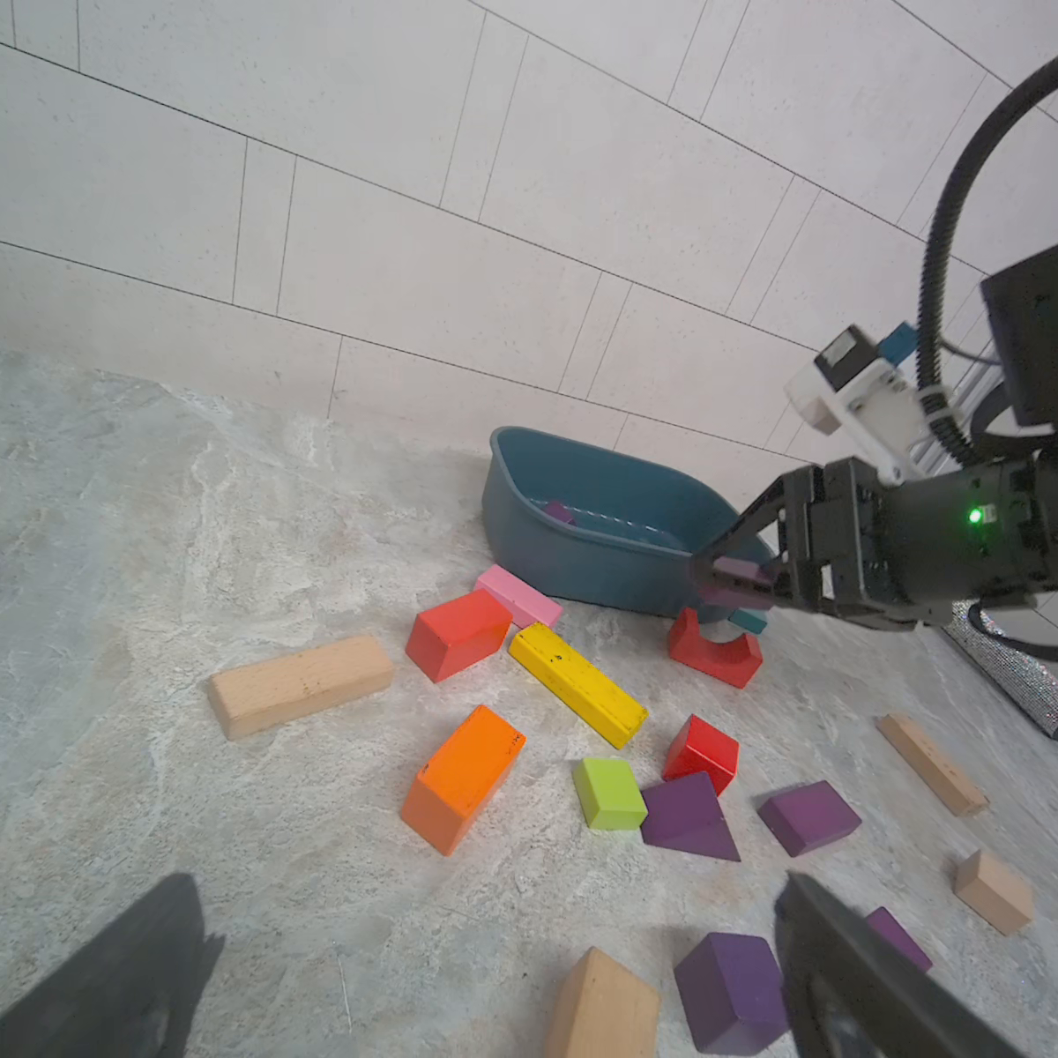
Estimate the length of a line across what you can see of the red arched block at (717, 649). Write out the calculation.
True size ~ 7.4 cm
Opposite edges: (670, 629), (759, 668)
Size in pixels = sqrt((759 - 670)**2 + (668 - 629)**2) = 97 px
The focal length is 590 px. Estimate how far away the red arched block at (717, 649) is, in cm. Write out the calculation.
Distance from the camera = focal length * true size / size in pixels = 590 * 7.4 / 97 = 45.0 cm
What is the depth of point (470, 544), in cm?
50.3
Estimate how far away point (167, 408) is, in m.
0.508
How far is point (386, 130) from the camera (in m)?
0.518
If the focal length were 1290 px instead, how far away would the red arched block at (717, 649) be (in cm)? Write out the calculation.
Distance from the camera = focal length * true size / size in pixels = 1290 * 7.4 / 97 = 98.4 cm
